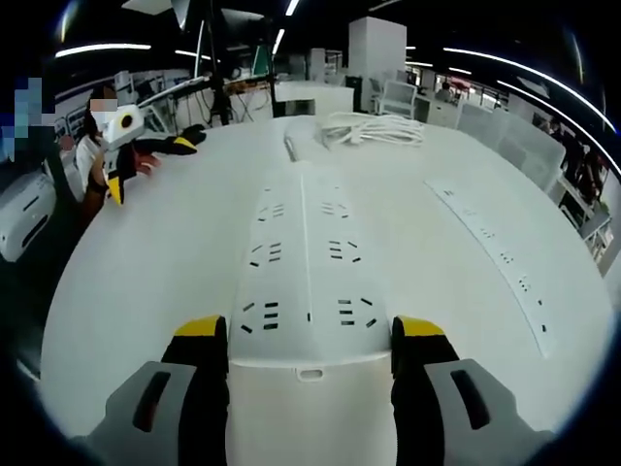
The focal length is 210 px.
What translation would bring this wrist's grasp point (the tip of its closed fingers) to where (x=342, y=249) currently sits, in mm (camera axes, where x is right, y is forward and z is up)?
(11, 16, 44)

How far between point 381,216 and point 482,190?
245 mm

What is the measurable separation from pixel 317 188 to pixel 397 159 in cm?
21.3

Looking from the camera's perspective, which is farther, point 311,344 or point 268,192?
point 268,192

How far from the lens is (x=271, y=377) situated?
0.104m

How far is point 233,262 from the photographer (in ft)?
0.561

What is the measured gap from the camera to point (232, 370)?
10.4 cm

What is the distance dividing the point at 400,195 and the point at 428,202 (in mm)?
40

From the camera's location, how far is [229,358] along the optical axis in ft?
0.279

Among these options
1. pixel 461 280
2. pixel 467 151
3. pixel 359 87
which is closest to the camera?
pixel 461 280

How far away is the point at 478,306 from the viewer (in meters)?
0.126

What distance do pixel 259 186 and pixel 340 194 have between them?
116mm

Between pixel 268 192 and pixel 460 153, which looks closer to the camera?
pixel 268 192

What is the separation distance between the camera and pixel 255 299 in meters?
0.113

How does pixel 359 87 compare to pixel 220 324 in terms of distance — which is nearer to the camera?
pixel 220 324

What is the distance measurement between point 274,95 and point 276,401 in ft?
5.914

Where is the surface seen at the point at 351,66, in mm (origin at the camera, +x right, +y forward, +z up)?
(927, 3472, 3778)

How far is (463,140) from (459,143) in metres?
0.086

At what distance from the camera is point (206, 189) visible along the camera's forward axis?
0.261 meters

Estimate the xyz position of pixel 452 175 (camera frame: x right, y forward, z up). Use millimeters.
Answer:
(258, 299, 104)

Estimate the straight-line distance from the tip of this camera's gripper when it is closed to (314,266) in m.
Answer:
0.035

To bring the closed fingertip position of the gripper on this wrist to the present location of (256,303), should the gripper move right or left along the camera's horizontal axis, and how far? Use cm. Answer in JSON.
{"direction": "left", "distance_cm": 4.3}

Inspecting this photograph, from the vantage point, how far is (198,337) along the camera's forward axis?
80 mm

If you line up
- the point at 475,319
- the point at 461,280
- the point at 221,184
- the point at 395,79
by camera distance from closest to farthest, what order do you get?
the point at 475,319
the point at 461,280
the point at 221,184
the point at 395,79

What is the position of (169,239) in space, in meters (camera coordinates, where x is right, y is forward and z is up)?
(-0.159, 0.191, -0.008)

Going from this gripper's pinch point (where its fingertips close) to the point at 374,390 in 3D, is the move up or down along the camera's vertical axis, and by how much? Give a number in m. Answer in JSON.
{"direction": "down", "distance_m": 0.043}

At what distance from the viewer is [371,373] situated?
103 mm
